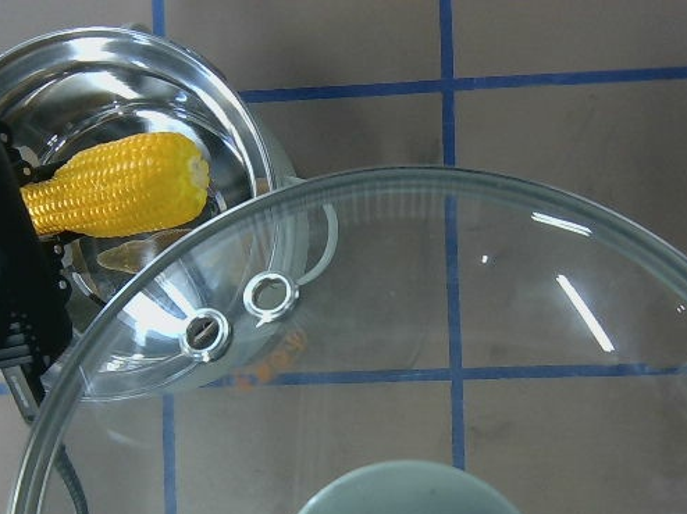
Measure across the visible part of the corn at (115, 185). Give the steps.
Real size ≈ 4.9 cm
Edges: (107, 143), (125, 234)
Size in the image = √((125 − 107)² + (234 − 143)²) = 93 px
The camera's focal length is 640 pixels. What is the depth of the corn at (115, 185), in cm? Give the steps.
Distance = focal length × real size ÷ size in the image = 640 × 4.9 ÷ 93 = 33.7 cm
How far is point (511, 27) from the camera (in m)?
0.519
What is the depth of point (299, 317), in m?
0.236
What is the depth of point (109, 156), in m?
0.343
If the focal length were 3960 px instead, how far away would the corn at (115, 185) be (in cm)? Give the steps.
Distance = focal length × real size ÷ size in the image = 3960 × 4.9 ÷ 93 = 208.6 cm
